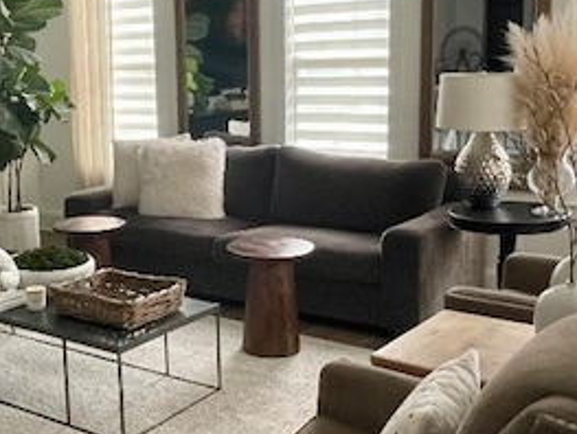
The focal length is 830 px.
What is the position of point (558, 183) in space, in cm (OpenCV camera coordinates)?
(72, -9, 239)

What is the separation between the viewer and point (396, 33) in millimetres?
4947

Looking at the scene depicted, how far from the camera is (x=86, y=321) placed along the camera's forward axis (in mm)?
3178

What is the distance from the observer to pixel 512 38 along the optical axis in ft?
8.20

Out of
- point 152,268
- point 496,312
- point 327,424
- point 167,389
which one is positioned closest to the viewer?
point 327,424

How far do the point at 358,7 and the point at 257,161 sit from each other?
3.60 ft

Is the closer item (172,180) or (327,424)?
(327,424)

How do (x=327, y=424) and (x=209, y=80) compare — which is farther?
(x=209, y=80)

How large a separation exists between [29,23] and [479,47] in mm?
2766

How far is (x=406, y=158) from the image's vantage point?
16.5 feet

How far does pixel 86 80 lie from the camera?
6.15m

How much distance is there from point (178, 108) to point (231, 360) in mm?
2479

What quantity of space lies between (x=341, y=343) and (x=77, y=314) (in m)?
1.50

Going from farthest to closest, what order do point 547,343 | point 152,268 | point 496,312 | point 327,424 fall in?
point 152,268, point 496,312, point 327,424, point 547,343

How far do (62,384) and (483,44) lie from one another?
9.41ft

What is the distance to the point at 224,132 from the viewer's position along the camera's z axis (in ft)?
18.7

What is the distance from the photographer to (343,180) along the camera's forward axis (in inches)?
189

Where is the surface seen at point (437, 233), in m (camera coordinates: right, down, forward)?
(0.70, 0.08, 4.14)

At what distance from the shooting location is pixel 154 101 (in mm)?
6026

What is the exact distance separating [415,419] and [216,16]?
14.4 ft

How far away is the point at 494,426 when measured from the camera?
1.38 m

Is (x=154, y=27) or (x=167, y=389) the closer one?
(x=167, y=389)

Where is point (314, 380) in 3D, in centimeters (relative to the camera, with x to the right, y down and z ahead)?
(10, 71, 370)
